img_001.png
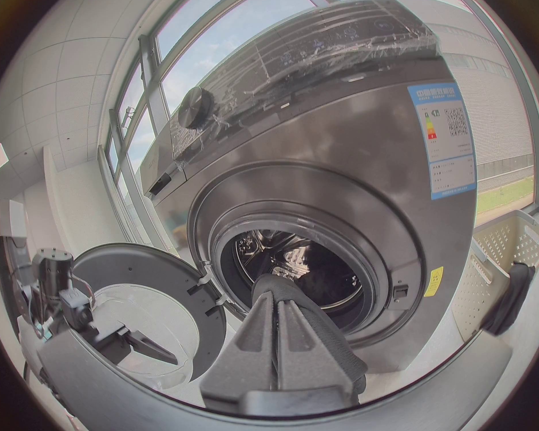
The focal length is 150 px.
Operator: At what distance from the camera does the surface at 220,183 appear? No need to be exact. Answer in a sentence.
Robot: Relative to the camera, the surface at 220,183 sits at a depth of 0.21 m.
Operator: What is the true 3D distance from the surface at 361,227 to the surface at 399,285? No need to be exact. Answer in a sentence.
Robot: The segment joining the surface at 361,227 and the surface at 399,285 has a length of 0.11 m.
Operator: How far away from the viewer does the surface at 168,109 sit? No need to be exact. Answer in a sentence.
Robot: Looking through the camera, the surface at 168,109 is about 1.04 m away.
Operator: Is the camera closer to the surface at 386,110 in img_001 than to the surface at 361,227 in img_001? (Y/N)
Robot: Y
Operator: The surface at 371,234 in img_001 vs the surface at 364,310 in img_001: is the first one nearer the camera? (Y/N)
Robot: Y
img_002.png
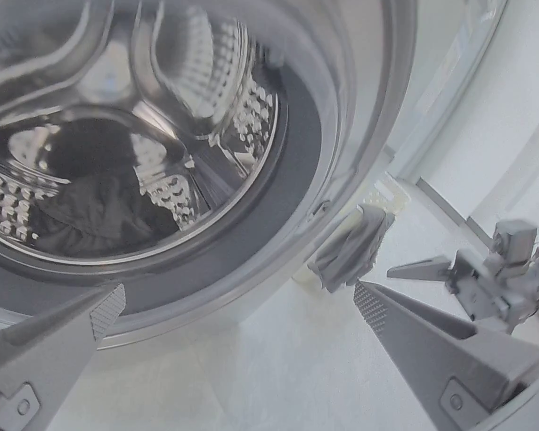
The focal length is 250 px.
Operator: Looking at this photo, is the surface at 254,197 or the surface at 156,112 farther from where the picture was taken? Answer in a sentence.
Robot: Measured from the camera, the farther of the surface at 254,197 and the surface at 156,112 is the surface at 156,112.
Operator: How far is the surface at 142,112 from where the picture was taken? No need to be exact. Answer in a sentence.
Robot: The estimated depth of the surface at 142,112 from the camera is 0.36 m.
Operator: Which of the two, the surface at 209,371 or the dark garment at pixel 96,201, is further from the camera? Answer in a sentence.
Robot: As for the surface at 209,371 and the dark garment at pixel 96,201, the farther away is the surface at 209,371.
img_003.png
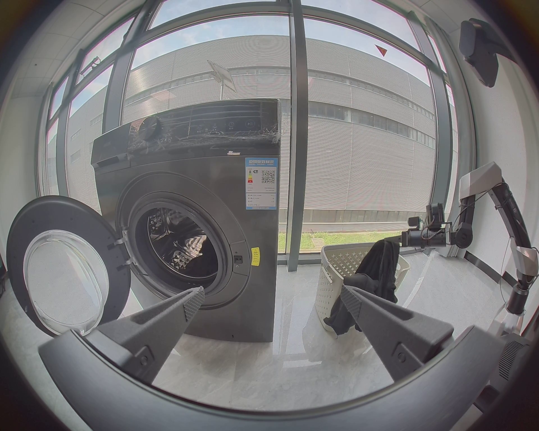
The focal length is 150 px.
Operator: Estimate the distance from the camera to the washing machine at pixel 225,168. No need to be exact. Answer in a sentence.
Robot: The washing machine at pixel 225,168 appears at a camera distance of 0.29 m.
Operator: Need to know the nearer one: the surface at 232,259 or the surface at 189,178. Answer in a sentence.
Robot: The surface at 232,259 and the surface at 189,178 differ in depth, and the closer of them is the surface at 189,178.
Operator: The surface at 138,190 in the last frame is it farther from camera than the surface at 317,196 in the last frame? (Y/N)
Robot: N
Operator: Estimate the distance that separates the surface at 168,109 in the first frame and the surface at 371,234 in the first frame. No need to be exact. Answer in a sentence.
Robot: The direct distance between the surface at 168,109 in the first frame and the surface at 371,234 in the first frame works out to 1.72 m.
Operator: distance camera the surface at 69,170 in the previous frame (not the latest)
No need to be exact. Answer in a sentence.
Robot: The distance from the camera to the surface at 69,170 in the previous frame (not the latest) is 0.34 m.
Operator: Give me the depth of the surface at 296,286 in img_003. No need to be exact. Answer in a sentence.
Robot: Measured from the camera, the surface at 296,286 in img_003 is 0.86 m away.
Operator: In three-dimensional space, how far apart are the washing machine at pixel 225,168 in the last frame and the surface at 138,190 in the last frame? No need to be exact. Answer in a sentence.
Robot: From the washing machine at pixel 225,168 in the last frame to the surface at 138,190 in the last frame it is 0.26 m.
